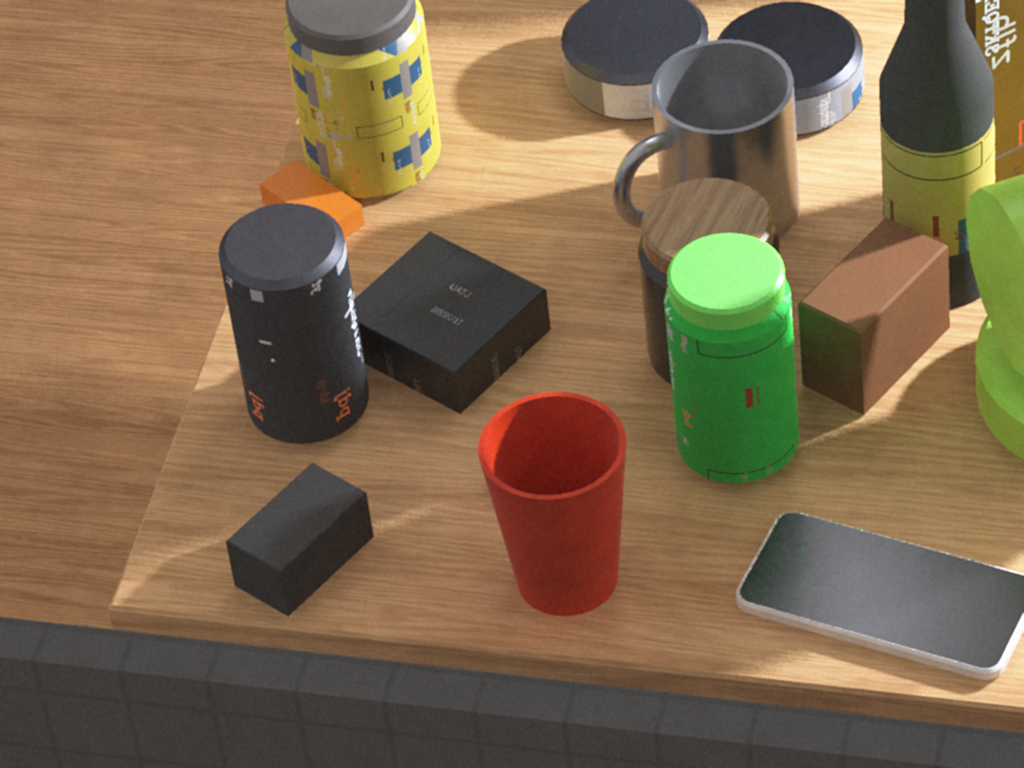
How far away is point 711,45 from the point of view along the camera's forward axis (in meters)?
2.320

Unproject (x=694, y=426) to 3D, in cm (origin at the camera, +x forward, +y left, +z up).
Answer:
(218.2, -9.4, -2.2)

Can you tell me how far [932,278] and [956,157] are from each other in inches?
2.67

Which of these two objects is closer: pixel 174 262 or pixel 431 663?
pixel 431 663

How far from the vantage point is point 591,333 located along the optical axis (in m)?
2.296

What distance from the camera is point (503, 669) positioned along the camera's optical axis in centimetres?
215.0

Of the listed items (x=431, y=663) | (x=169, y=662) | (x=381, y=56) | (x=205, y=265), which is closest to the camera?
(x=169, y=662)

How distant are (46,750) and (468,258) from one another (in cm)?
69.8

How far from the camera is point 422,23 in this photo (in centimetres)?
233.3

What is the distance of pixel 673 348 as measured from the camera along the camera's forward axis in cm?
215.6

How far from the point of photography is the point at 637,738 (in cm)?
156.7

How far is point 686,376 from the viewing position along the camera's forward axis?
215.8cm

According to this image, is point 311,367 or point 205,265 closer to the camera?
point 311,367

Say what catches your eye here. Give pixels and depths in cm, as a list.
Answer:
- jar [731,358]: 213.5 cm
- block [312,193]: 237.3 cm

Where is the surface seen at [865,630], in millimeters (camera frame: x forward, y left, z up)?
(2118, -177, -124)

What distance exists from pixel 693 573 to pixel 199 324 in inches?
58.48

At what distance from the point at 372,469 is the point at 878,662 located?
0.302 metres

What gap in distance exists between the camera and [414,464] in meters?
2.238
